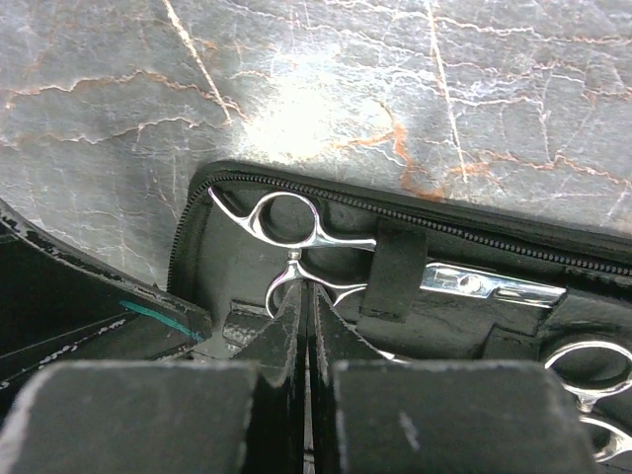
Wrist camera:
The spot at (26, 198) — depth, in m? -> 0.178
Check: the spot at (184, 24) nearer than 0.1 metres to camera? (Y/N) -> N
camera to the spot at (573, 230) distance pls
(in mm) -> 134
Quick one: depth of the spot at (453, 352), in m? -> 0.149
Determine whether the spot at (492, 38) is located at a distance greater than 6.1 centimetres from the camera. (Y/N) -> Y
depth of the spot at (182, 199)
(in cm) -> 16.2
